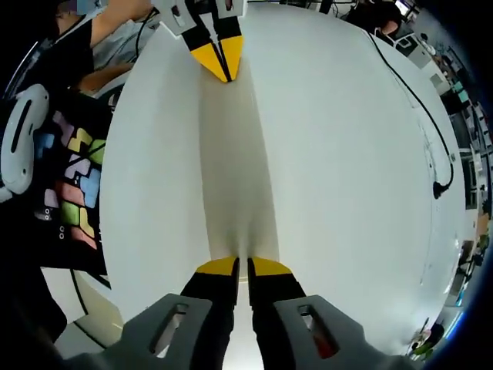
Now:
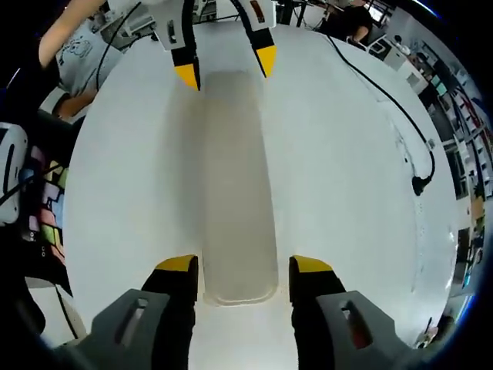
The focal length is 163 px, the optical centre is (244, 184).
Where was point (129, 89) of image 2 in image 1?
[180, 58]
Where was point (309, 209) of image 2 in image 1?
[365, 195]
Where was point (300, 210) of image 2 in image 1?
[359, 196]
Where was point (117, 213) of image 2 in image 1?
[184, 191]
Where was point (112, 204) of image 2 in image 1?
[176, 180]
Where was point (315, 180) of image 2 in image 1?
[370, 172]
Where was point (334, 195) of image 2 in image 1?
[382, 186]
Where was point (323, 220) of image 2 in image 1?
[373, 206]
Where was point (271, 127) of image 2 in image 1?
[339, 119]
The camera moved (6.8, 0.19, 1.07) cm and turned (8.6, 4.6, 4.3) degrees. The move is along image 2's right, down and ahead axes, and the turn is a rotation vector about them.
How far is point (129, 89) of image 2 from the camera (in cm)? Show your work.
Match in image 1: (180, 58)
Lens distortion: too large to triangulate
Estimated depth ≈ 18.7 cm
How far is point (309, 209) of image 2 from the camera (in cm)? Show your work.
Match in image 1: (365, 195)
Lens distortion: too large to triangulate
Estimated depth ≈ 15.0 cm
